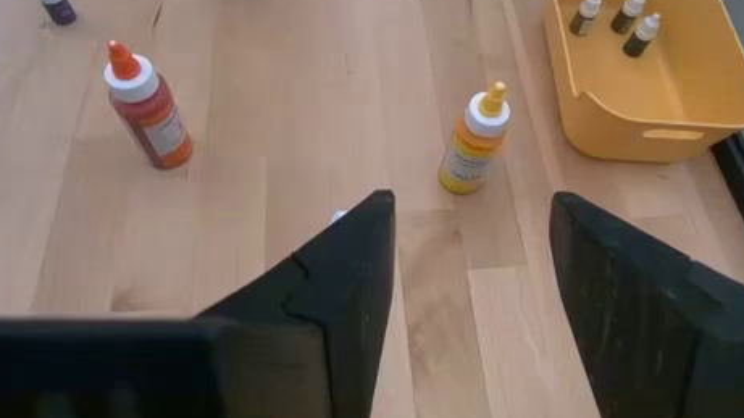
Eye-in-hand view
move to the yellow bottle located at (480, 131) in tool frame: right: 25 millimetres, down: 62 millimetres, forward: 220 millimetres
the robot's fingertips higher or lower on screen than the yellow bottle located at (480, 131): lower
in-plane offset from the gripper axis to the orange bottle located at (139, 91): left: 182 millimetres, down: 31 millimetres
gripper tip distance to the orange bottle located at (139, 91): 278 millimetres
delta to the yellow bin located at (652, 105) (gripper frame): right: 198 millimetres, down: 89 millimetres, forward: 360 millimetres
